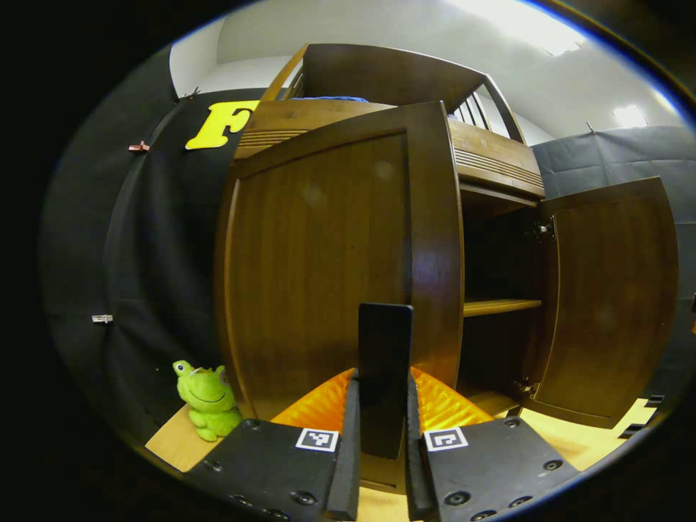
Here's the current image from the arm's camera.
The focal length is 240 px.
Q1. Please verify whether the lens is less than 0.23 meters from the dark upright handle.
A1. yes

